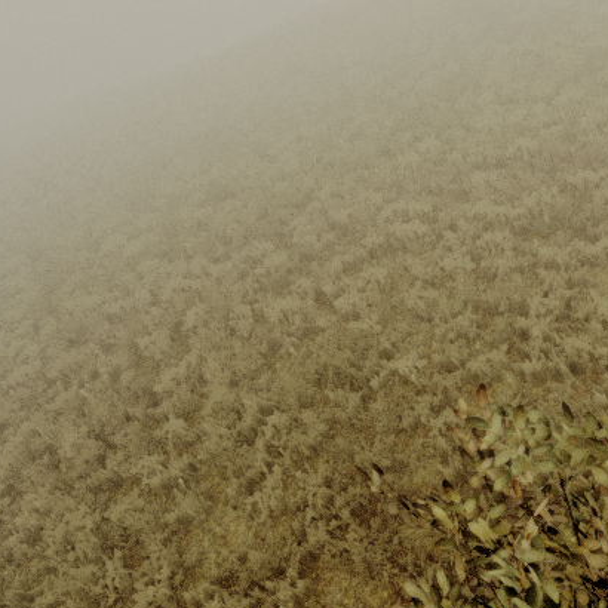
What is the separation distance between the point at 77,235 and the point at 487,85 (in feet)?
39.7

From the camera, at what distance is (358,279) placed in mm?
7663

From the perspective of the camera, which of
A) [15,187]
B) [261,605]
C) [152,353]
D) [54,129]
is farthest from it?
[54,129]

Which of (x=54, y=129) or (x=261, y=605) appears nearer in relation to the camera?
(x=261, y=605)

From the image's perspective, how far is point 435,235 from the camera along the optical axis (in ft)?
26.1

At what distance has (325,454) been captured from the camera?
5.51 m

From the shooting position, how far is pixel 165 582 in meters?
5.08

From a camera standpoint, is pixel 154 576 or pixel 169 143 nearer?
pixel 154 576

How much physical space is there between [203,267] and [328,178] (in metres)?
3.57

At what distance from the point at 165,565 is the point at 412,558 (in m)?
2.47

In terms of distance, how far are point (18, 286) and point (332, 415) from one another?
10.9 m

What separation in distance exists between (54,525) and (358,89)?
569 inches

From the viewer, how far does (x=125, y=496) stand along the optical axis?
22.2 feet

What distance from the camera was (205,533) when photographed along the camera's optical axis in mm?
5830

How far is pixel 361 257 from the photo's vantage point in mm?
8357

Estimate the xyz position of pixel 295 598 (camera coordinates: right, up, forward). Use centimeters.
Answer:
(-5, -273, 466)

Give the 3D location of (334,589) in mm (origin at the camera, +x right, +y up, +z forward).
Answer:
(311, -2677, 4675)

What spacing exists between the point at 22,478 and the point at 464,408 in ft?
24.6

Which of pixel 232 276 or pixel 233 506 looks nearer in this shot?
pixel 233 506

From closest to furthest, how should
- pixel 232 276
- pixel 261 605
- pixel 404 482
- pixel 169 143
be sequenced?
pixel 404 482, pixel 261 605, pixel 232 276, pixel 169 143

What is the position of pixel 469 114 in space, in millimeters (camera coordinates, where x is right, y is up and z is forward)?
(3994, 4570, 10835)

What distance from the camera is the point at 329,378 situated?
609 centimetres

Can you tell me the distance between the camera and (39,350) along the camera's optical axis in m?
10.3
